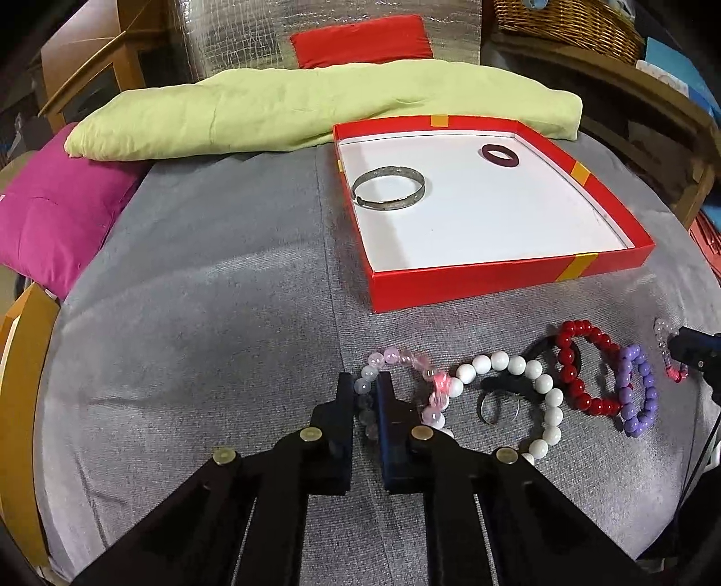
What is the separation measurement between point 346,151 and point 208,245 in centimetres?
18.6

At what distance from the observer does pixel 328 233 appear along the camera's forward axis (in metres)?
0.20

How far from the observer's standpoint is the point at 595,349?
123 mm

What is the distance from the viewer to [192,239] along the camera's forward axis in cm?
22.0

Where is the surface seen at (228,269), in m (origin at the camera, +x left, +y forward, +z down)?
(0.099, 0.190, -0.030)

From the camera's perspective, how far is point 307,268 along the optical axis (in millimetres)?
183

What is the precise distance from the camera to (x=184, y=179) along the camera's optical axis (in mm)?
304

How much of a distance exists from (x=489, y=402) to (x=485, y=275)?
66 millimetres

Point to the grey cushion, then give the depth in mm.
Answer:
(203, 316), 166 mm

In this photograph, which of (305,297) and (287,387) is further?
(305,297)

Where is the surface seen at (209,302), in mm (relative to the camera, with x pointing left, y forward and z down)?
(105, 173, -5)

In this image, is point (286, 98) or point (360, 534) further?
point (286, 98)

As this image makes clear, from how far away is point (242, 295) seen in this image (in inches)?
6.85

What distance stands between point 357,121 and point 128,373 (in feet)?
1.23

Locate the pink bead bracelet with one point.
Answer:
(406, 388)

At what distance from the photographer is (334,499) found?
0.10 meters

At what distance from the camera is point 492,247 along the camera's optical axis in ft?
0.57

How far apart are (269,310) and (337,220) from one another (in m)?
0.09

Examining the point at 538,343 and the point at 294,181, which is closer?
the point at 538,343
